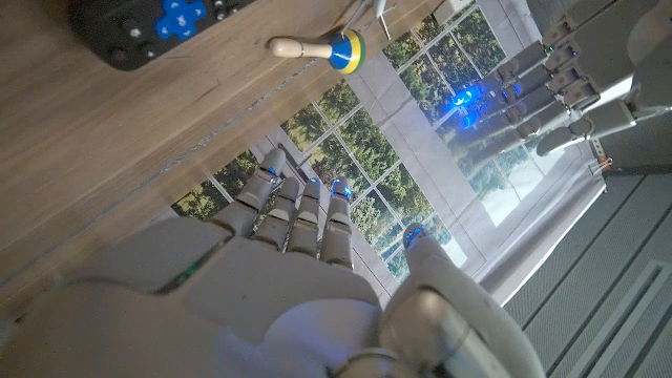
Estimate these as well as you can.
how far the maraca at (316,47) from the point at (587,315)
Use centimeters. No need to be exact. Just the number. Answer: 161
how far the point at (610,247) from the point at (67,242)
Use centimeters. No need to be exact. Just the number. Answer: 204
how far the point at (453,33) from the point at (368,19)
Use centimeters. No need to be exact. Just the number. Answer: 54
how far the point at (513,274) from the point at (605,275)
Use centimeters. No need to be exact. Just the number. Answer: 82
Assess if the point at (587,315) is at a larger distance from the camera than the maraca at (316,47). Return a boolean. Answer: True
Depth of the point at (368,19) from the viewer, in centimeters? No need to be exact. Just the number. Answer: 39
